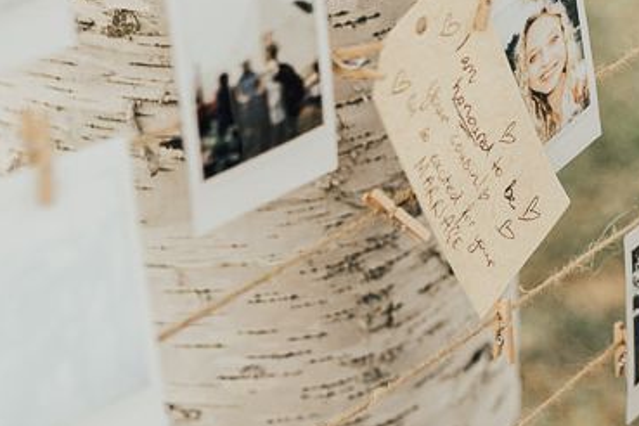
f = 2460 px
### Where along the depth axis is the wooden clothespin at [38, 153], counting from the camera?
Around 68 centimetres.

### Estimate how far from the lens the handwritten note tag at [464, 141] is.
Around 84 centimetres.

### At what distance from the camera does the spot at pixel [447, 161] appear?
Around 83 centimetres.

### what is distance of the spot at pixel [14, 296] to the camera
Around 68 centimetres.

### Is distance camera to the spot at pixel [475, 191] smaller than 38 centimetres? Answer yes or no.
No.

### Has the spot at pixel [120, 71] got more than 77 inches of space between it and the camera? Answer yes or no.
No.

